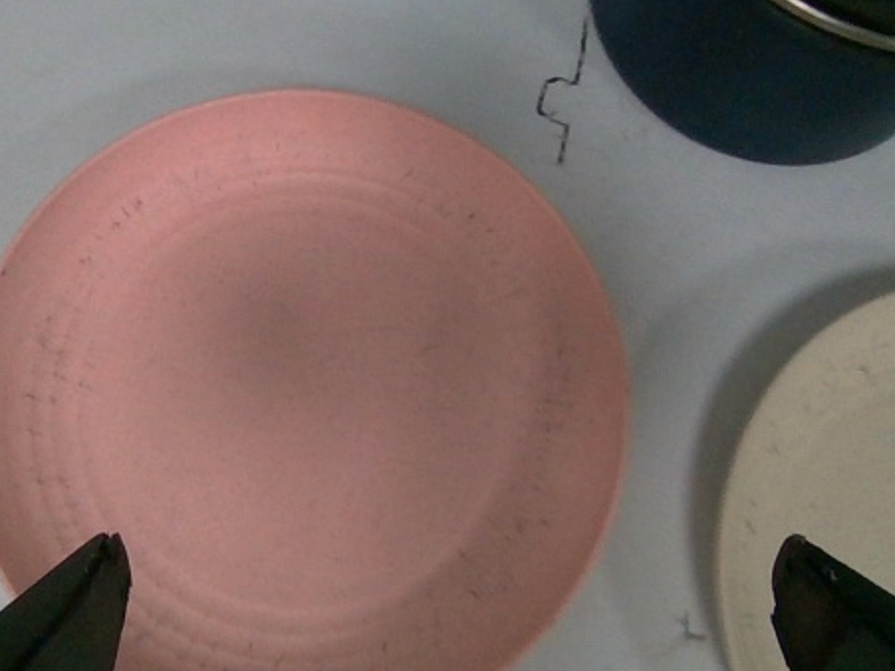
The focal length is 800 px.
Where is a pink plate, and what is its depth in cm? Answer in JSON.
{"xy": [298, 348], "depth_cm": 29.7}
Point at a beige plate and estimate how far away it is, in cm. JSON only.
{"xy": [868, 453], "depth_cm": 29.6}
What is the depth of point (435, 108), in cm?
33.1
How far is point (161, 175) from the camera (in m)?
0.296
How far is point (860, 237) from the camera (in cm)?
32.5
